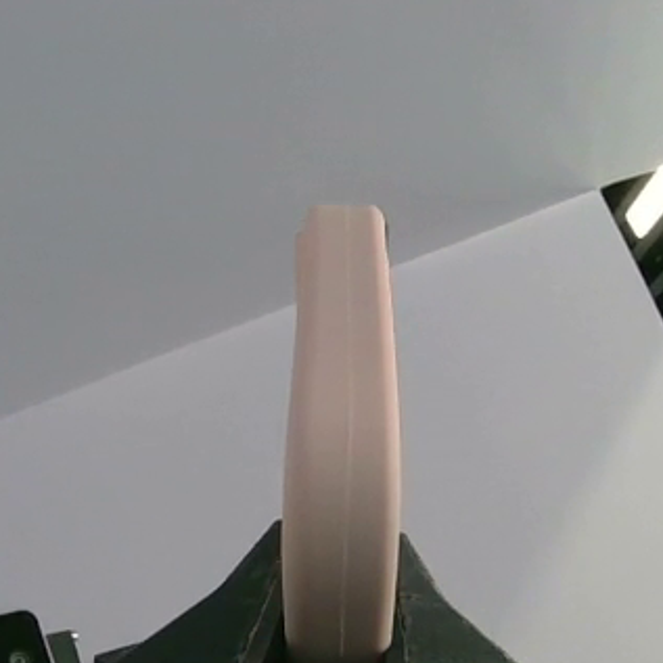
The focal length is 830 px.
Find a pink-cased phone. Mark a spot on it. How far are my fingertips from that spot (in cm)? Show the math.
Where the fingertips would meet: pixel (344, 543), depth: about 14.9 cm
Pink-cased phone: pixel (341, 465), depth: about 8.1 cm
Ahead = object depth - fingertip depth = 8.1 - 14.9 = -6.8 cm
Right of the fingertips: about 0.2 cm
Down from the fingertips: about -1.5 cm
Total distance = sqrt(ahead^2 + right^2 + down^2) = sqrt((-6.8)^2 + 0.2^2 + (-1.5)^2) = 7.0 cm
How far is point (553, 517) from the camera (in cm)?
90.5
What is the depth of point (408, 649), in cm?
9.0
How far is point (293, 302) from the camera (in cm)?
90.8
